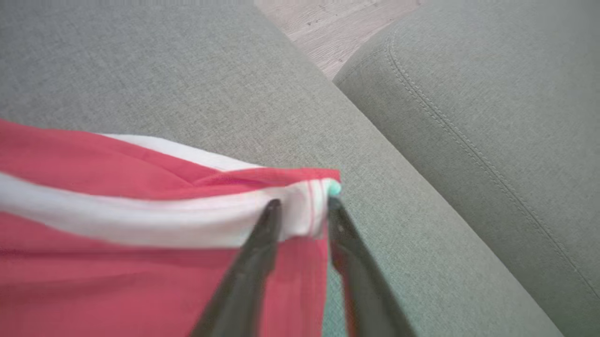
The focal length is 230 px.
(1) Compute the depth of point (308,101) in camera coordinates. I need it in millimetres. Roughly is fine. Leave out the unit.
Solution: 190
(2) Estimate the camera's range to point (192,92). I need it in millimetres. Roughly is fine. Leave out the unit.
Solution: 165
(3) What is the depth value of point (372,190), in millimetres? Roughly is fine. Leave out the unit.
Solution: 171
(4) What's the depth to point (408,183), in millimetres? Roughly is fine. Leave out the unit.
Solution: 185
(5) Find the distance between point (372,190) and point (293,98). I need it in millimetres. Roughly is fine. Leave out the unit.
Solution: 97
(6) Could you work out the distance between point (308,101) and point (457,237), in millimetres? Roughly is fine. Leave out the unit.
Solution: 160
(7) For the log: distance between point (408,183) and point (309,152), in millimetres? Roughly is fine. Leave out the unit.
Solution: 84
